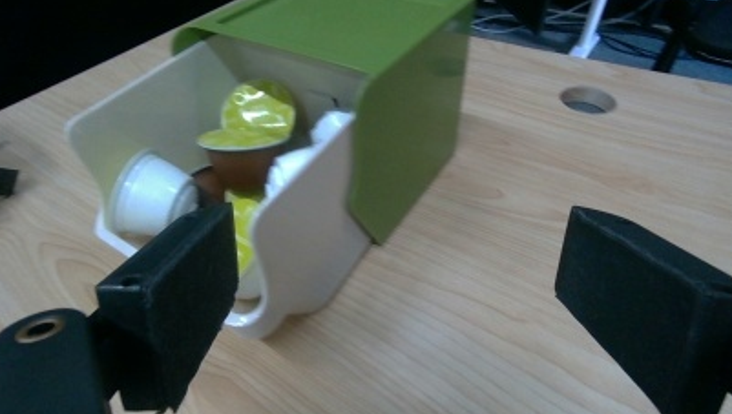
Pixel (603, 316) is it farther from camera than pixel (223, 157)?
No.
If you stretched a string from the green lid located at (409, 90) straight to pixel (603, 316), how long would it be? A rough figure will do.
About 17 centimeters.
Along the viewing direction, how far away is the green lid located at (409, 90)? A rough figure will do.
About 22 centimeters.
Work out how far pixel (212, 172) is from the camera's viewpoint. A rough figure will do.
About 26 centimeters.
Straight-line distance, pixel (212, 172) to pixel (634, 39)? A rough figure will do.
About 205 centimeters.
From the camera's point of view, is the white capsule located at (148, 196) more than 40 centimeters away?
No.
